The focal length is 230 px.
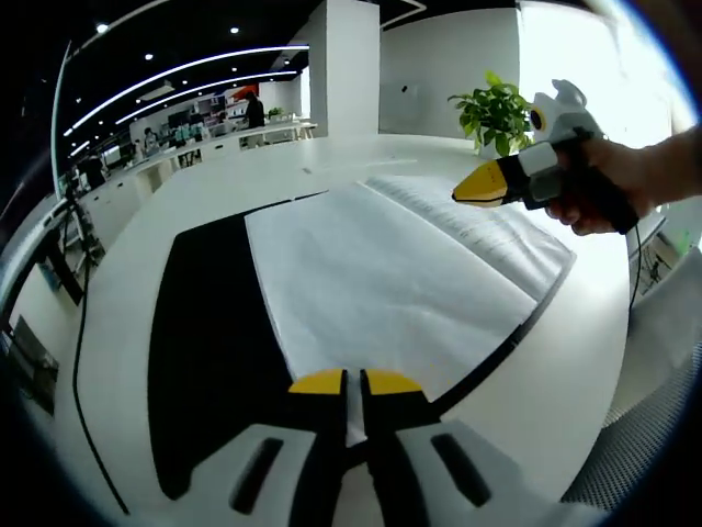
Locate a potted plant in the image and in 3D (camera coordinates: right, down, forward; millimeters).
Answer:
(494, 109), at (504, -556, 579)

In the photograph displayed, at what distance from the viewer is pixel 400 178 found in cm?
37.3

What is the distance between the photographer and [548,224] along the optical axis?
0.291 meters

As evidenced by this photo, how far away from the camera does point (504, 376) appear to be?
0.114 meters

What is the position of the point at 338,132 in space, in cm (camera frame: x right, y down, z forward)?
(-19.3, -162.3, 253.0)

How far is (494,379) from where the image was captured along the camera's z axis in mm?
114

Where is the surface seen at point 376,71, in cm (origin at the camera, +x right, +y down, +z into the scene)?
(29.3, -247.1, 221.3)

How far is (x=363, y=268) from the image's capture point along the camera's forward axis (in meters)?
0.195

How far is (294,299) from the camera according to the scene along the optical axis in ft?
0.555

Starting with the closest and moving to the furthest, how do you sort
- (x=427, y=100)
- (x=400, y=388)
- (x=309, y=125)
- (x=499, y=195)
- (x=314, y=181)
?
1. (x=400, y=388)
2. (x=499, y=195)
3. (x=314, y=181)
4. (x=309, y=125)
5. (x=427, y=100)

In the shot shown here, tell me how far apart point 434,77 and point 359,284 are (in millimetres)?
3342

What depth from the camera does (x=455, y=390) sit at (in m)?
0.111

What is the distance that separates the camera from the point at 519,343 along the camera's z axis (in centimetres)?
13.2

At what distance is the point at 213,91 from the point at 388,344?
7.195 metres

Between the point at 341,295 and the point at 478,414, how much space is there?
12.6 cm

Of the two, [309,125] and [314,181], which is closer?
[314,181]

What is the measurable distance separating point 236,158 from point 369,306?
77.8 cm

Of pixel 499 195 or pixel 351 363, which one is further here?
pixel 499 195
